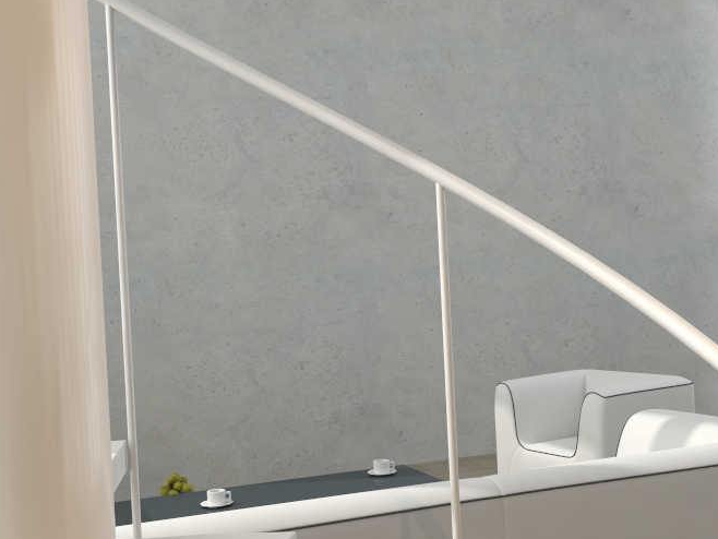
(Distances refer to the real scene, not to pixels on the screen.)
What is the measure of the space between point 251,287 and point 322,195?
78cm

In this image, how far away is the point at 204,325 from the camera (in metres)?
6.14

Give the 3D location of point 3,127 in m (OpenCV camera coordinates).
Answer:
(-0.31, -0.13, 0.87)

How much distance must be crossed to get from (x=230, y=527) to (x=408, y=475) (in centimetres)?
208

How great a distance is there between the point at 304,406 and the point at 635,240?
2.88m

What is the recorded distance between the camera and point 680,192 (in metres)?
7.51

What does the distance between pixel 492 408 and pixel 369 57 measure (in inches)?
102

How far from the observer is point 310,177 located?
642cm

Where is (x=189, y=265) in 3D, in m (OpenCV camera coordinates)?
(-1.07, -0.02, 6.12)

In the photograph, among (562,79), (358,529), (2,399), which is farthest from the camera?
(562,79)

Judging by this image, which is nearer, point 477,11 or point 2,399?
point 2,399

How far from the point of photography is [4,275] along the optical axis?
2.83 feet

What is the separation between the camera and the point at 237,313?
245 inches

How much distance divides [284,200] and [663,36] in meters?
3.35

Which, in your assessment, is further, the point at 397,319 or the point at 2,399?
the point at 397,319

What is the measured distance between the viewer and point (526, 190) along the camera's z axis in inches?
276

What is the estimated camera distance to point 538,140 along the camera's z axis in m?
7.06

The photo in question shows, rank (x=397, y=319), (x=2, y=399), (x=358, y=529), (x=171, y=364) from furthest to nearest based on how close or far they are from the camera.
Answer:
(x=397, y=319) > (x=171, y=364) > (x=358, y=529) > (x=2, y=399)

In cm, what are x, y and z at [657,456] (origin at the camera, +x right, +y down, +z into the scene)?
(91, 57, 292)

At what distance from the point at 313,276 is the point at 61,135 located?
217 inches

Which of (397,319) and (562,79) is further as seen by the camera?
(562,79)

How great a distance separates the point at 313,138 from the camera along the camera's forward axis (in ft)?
21.1

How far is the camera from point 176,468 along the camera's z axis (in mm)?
6053
